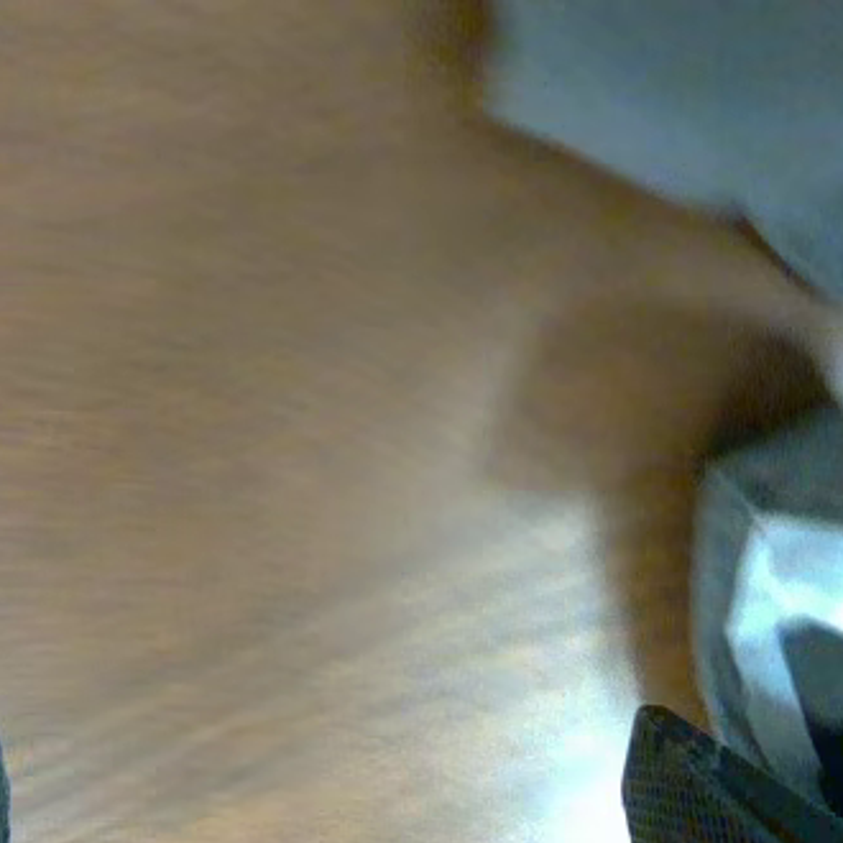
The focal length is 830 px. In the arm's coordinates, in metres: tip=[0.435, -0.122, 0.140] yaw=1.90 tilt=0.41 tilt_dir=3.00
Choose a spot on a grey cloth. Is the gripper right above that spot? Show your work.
Grey cloth: at (811, 98)
Where the gripper would land: (217, 533)
Offset right in the image ≈ 0.168 m
Offset up in the image ≈ 0.127 m
Image right, in the arm's axes = (cos(yaw), sin(yaw)) = (cos(1.90), sin(1.90)) = (-0.323, 0.946)
Image up, in the arm's axes = (-sin(yaw), cos(yaw)) = (-0.946, -0.323)
Move = offset right * image right + offset up * image up = 0.168 * (-0.323, 0.946) + 0.127 * (-0.946, -0.323) = (-0.174, 0.118) m
New position = tip + move = (0.435, -0.122) + (-0.174, 0.118) = (0.261, -0.004) m
Distance to move = sqrt((-0.174)^2 + 0.118^2) = 0.210 m
Lined up (within 0.02 m)? 0.210 >= 0.02, so no
